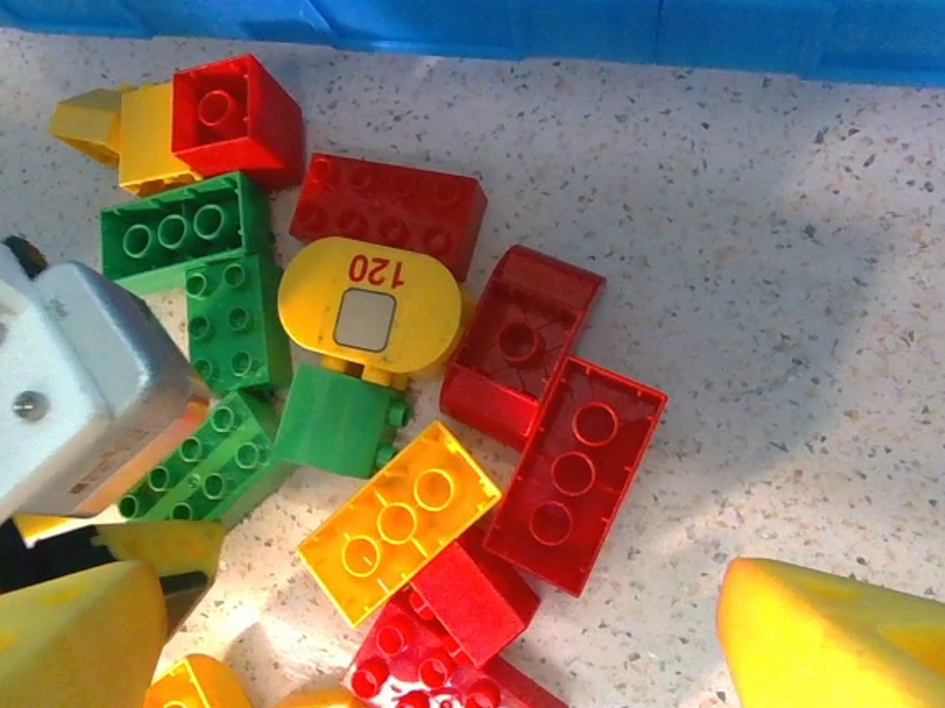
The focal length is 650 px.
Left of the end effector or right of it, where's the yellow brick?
left
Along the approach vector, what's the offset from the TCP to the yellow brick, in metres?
approx. 0.092 metres
